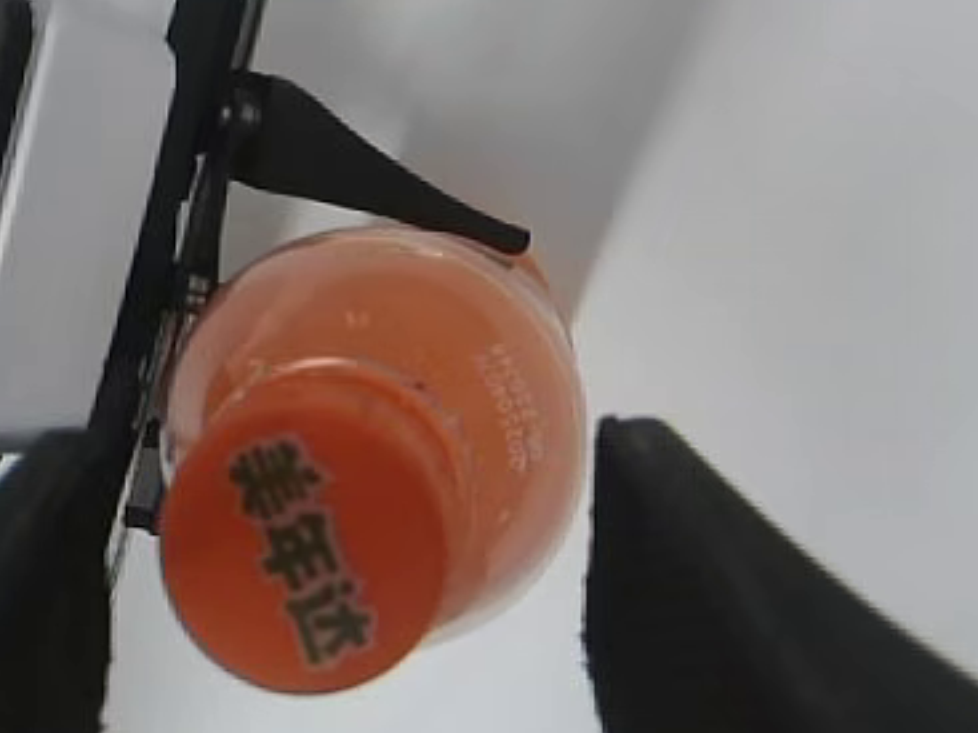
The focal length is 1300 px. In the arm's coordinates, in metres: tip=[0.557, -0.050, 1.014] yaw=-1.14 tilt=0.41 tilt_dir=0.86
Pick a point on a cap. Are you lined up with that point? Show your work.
Cap: at (310, 569)
Going straight down, the gripper lands at: (355, 517)
Gap right in the picture: about -0.004 m
Gap up in the picture: about -0.005 m
Picture right, in the arm's axes = (cos(yaw), sin(yaw)) = (cos(-1.14), sin(-1.14)) = (0.418, -0.909)
Picture up, in the arm's axes = (-sin(yaw), cos(yaw)) = (0.909, 0.418)
Move = gap right * picture right + gap up * picture up = -0.004 * (0.418, -0.909) + (-0.005) * (0.909, 0.418) = (-0.006, 0.002) m
Target = tip + move = (0.557, -0.050) + (-0.006, 0.002) = (0.551, -0.048) m
Distance to move = sqrt((-0.006)^2 + 0.002^2) = 0.006 m
Lined up (within 0.02 m)? 0.006 < 0.02, so yes
